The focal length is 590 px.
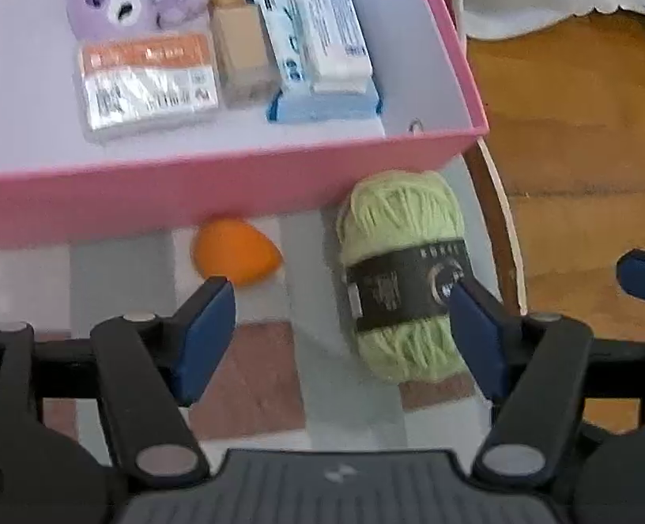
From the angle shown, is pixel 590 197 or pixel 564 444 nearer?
pixel 564 444

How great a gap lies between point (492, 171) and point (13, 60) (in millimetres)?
359

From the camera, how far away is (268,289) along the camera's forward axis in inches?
14.09

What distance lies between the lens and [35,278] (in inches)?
12.25

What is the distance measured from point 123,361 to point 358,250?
0.25 m

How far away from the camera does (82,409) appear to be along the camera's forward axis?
0.30m

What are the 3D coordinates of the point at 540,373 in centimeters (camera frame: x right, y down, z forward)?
(3.2, 1.8, 8.3)

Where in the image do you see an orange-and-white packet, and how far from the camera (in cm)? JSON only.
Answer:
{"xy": [149, 88], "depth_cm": 32.3}

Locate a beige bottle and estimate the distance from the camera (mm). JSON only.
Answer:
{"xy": [240, 36], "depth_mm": 357}

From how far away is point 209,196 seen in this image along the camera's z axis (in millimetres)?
299

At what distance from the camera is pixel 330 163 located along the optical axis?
296 millimetres

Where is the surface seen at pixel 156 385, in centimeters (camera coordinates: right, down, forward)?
(-2.4, 1.9, 8.3)

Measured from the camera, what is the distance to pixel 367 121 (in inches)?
16.07

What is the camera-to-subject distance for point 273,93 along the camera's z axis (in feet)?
1.23

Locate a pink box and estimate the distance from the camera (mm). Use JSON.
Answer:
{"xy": [205, 202], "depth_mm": 309}

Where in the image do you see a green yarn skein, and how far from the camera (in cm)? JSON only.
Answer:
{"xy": [406, 273], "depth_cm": 31.5}

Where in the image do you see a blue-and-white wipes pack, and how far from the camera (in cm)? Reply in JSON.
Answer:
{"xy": [323, 44], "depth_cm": 36.8}

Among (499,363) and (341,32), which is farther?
(341,32)

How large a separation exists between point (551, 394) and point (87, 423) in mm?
282

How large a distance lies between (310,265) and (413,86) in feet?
0.43

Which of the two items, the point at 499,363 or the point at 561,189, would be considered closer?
the point at 499,363

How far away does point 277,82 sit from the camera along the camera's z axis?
1.201ft

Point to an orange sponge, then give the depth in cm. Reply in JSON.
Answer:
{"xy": [236, 258], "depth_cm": 32.4}
